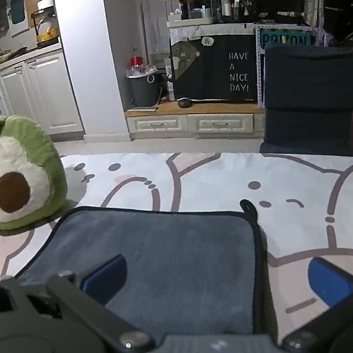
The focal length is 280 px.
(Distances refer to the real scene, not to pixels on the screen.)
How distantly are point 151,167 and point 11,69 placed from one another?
2428 millimetres

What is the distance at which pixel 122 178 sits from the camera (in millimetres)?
487

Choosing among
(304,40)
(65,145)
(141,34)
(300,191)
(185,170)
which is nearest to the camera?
(300,191)

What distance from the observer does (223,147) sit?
77.88 inches

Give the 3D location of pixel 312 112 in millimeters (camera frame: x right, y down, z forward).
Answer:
(516, -256, 974)

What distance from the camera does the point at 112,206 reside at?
43.0 centimetres

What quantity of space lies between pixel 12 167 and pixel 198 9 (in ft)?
5.801

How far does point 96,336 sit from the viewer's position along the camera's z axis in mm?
55

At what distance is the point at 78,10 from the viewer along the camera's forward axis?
171.9 centimetres

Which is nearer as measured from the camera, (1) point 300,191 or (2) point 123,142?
(1) point 300,191

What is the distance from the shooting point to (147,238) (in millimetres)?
352

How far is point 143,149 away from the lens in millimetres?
2126

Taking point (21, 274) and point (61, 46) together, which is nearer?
point (21, 274)

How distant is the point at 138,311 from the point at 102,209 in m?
0.197

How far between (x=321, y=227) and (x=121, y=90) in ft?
6.525

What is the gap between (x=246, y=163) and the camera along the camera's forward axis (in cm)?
47.0

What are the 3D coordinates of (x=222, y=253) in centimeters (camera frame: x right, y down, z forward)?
(5.2, 8.8, 31.2)

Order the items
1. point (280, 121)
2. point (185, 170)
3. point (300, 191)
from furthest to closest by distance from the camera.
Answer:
point (280, 121)
point (185, 170)
point (300, 191)

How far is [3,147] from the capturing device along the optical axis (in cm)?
39.0

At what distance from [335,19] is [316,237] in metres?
1.638

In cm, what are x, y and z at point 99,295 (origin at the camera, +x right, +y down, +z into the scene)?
(-3.2, 4.7, 10.3)

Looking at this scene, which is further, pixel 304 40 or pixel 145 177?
pixel 304 40

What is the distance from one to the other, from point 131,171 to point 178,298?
28.1cm
